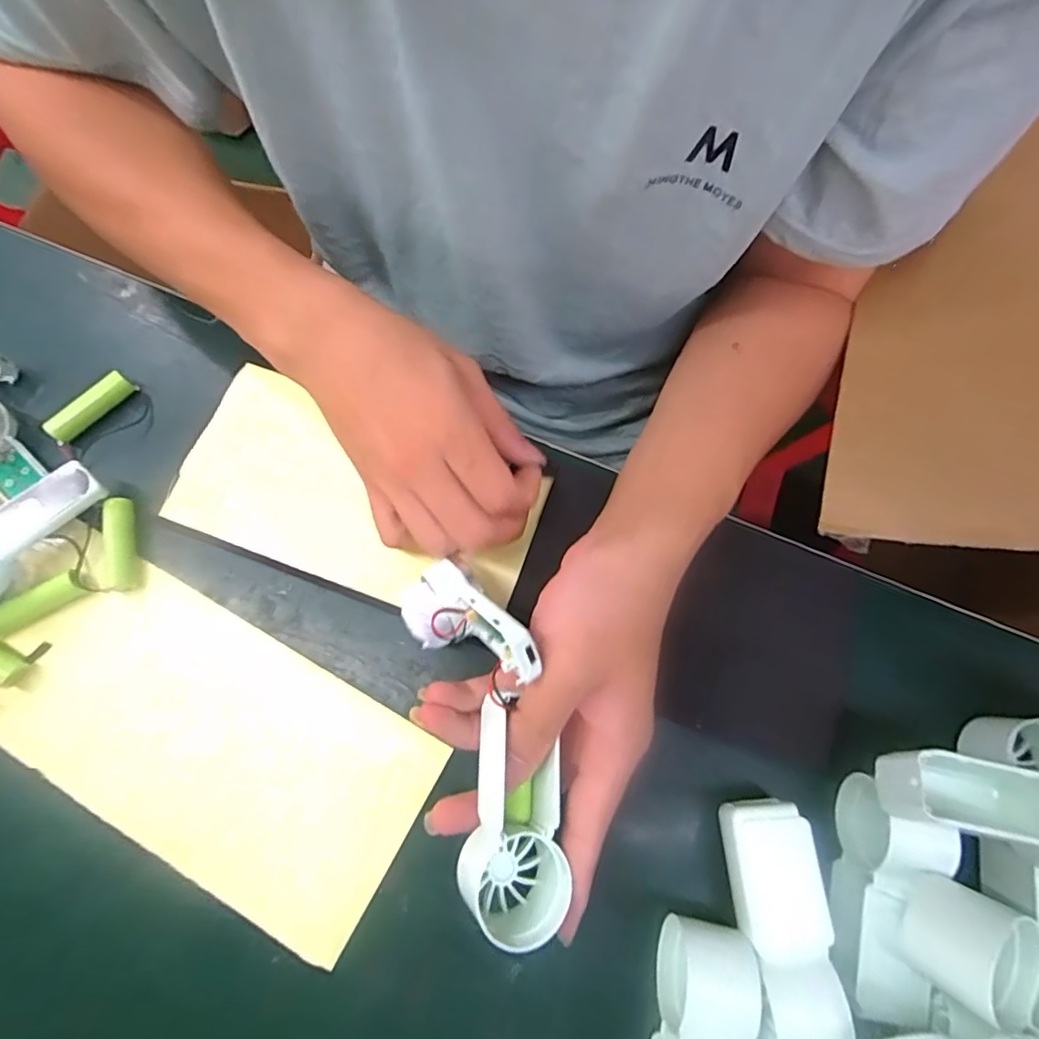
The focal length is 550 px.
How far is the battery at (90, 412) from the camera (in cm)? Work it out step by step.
Endpoints: (51, 437), (127, 378)
Real size ~ 5.6 cm
Apparent size = sqrt((127 - 51)**2 + (437 - 378)**2) = 96 px
Depth = focal length * real size / apparent size = 550 * 5.6 / 96 = 32.1 cm
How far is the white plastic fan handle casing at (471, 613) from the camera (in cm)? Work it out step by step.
Endpoints: (414, 581), (527, 684)
Real size ~ 6.9 cm
Apparent size = sqrt((527 - 414)**2 + (684 - 581)**2) = 153 px
Depth = focal length * real size / apparent size = 550 * 6.9 / 153 = 24.8 cm
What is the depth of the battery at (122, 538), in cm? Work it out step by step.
Endpoints: (123, 497), (118, 591)
Real size ~ 5.0 cm
Apparent size = sqrt((123 - 118)**2 + (591 - 497)**2) = 94 px
Depth = focal length * real size / apparent size = 550 * 5.0 / 94 = 29.3 cm
